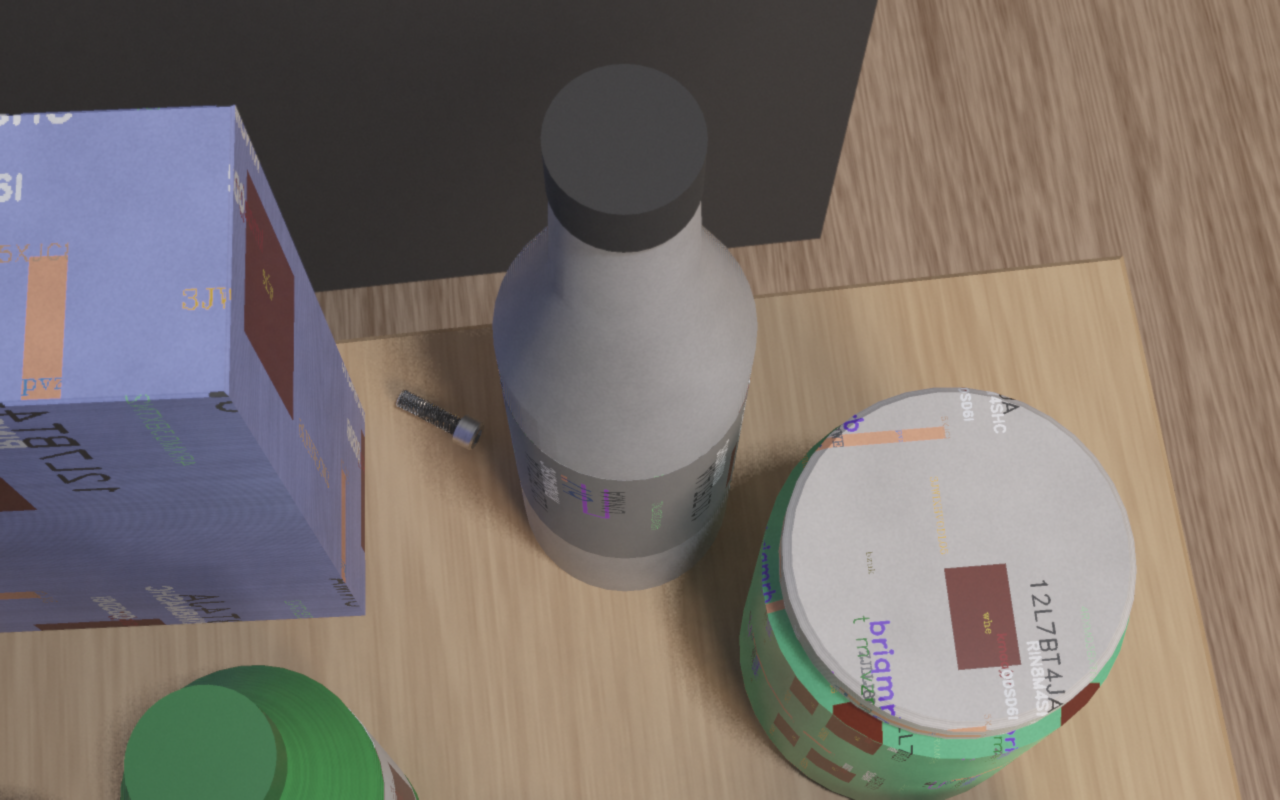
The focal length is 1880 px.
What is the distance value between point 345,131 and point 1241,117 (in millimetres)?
639

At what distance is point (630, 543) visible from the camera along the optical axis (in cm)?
49.3

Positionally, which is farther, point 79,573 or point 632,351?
point 79,573

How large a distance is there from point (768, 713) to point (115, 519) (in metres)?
0.18

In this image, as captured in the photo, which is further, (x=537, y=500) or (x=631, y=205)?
(x=537, y=500)

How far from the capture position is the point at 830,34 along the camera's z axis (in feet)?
3.32

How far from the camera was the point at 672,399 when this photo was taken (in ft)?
1.33

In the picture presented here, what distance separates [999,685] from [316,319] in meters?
0.19

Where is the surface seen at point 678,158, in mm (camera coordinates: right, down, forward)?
(7, -43, 336)

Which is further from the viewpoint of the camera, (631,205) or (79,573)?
(79,573)

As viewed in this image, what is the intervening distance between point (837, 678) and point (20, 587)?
21.8 centimetres

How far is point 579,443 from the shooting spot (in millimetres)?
416

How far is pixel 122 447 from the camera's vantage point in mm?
383

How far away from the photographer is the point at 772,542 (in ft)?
1.47

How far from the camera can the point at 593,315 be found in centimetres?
38.0

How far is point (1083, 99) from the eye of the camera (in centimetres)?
131.1

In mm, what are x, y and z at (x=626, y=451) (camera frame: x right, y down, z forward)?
(-3, 11, 416)

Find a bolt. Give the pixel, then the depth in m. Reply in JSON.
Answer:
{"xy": [443, 419], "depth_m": 0.556}
